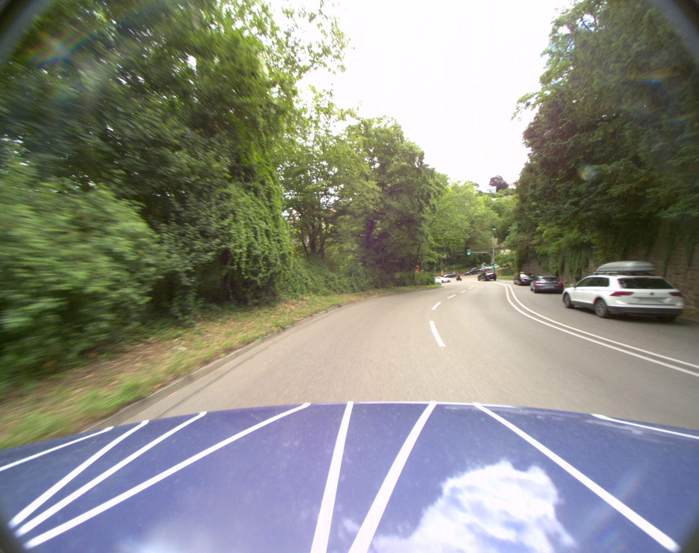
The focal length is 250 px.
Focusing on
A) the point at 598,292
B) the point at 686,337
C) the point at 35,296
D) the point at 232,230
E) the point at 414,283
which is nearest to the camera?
the point at 35,296

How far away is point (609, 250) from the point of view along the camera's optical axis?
15.8 meters

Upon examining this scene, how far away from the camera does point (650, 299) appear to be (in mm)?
7449

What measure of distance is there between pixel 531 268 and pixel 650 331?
123 ft

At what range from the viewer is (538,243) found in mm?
37047

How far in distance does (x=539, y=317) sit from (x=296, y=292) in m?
9.97

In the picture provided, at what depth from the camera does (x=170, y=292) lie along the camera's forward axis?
5.77 meters

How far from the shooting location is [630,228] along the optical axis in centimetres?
1356

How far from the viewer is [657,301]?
7406mm

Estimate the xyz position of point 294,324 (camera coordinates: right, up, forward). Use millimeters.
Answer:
(-1726, -1367, 7485)

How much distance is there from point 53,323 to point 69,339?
885mm

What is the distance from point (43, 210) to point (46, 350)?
1886mm

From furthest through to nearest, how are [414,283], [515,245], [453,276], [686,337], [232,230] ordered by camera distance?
[453,276], [515,245], [414,283], [686,337], [232,230]

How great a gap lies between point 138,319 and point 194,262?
5.56 feet

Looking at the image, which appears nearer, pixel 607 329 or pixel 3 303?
pixel 3 303

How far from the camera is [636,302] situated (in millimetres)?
7650

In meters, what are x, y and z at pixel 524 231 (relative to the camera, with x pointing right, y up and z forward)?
(28.23, 7.79, 39.93)

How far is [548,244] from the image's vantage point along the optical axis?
3462cm

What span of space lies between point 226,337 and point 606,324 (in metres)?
11.9

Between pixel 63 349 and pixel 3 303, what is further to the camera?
pixel 63 349

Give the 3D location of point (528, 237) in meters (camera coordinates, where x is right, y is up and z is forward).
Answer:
(27.32, 6.41, 37.64)

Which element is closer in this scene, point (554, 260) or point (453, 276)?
point (554, 260)

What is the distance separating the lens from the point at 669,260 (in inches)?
405
